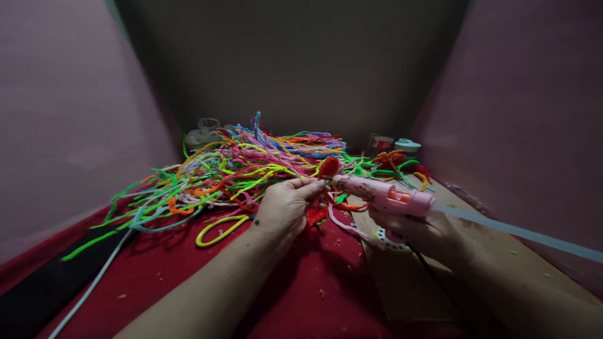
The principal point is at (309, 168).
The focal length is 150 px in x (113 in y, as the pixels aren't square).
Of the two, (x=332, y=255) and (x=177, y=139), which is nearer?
(x=332, y=255)

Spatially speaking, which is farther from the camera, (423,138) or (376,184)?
(423,138)

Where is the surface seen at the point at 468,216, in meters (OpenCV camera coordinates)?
(0.306, 0.122, 0.288)

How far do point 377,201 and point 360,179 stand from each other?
34 mm

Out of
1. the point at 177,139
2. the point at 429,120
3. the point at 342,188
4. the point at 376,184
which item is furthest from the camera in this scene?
the point at 177,139

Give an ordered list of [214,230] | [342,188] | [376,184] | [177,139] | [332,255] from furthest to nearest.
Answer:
[177,139]
[214,230]
[332,255]
[342,188]
[376,184]

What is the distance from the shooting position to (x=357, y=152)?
53.8cm

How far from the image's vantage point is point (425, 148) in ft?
1.396

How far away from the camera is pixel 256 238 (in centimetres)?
14.7

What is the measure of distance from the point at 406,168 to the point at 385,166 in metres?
0.069

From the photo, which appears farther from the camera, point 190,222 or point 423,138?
point 423,138

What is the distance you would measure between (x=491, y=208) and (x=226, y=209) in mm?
527

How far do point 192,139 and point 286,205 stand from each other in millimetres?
476

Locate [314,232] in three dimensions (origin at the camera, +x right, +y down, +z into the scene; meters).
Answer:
(0.009, 0.146, 0.258)

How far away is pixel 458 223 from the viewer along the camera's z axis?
0.274 meters

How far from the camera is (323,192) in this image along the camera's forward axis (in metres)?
0.214

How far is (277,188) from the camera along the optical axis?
196 mm

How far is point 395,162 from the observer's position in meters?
0.434

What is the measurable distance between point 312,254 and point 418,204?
7.23 inches

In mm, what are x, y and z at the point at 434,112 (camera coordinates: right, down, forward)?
(343, -205, 409)

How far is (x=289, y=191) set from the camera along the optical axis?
0.188 m

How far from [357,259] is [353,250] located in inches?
0.57

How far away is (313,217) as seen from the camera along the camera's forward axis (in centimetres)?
27.9
